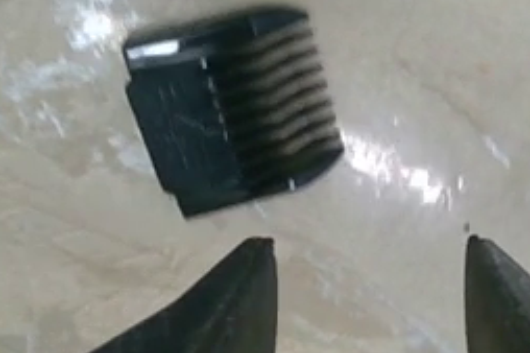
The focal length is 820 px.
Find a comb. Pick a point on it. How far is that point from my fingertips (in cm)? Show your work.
Where the fingertips would meet: pixel (369, 256), depth: about 14.9 cm
Comb: pixel (228, 92), depth: about 20.4 cm
Forward = object depth - fingertip depth = 20.4 - 14.9 = 5.5 cm
Right of the fingertips: about -3.5 cm
Down from the fingertips: about -3.4 cm
Distance = sqrt(forward^2 + right^2 + down^2) = sqrt(5.5^2 + (-3.5)^2 + (-3.4)^2) = 7.4 cm
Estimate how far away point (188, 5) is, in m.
0.205
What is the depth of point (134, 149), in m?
0.217
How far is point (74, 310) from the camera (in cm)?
23.4
